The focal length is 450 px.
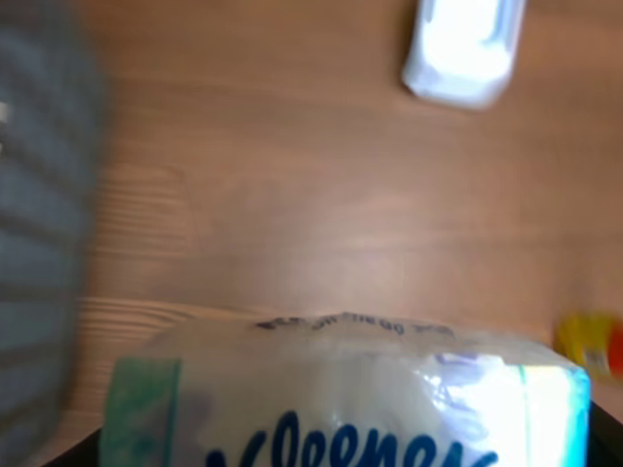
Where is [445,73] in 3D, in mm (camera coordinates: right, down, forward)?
(129, -154, 423)

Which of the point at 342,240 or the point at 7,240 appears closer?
the point at 7,240

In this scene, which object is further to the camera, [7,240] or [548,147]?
[548,147]

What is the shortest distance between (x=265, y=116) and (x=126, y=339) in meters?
0.243

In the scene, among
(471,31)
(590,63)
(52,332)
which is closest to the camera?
(52,332)

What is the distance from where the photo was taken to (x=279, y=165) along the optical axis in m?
0.451

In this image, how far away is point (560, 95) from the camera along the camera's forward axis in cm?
48.8

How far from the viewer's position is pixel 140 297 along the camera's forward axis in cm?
42.2

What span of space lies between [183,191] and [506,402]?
413 mm

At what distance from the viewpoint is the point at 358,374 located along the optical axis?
61mm

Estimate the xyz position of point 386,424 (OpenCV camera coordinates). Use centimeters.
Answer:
(1.0, 2.6, 6.0)

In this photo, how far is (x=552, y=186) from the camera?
47.0 cm

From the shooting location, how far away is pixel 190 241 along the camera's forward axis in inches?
17.06

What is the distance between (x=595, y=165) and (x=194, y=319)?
1.498ft

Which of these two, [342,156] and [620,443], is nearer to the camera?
[620,443]

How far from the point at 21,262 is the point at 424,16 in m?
0.385

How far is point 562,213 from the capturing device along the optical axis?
466 mm

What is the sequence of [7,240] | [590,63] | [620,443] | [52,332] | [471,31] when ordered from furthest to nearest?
[590,63] > [471,31] > [52,332] > [7,240] > [620,443]

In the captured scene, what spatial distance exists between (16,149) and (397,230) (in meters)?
0.312

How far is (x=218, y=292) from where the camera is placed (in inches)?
16.84

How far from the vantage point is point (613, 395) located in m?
0.439

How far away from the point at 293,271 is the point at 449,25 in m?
0.272

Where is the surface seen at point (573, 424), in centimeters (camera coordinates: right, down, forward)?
(3.6, 2.6, 5.8)
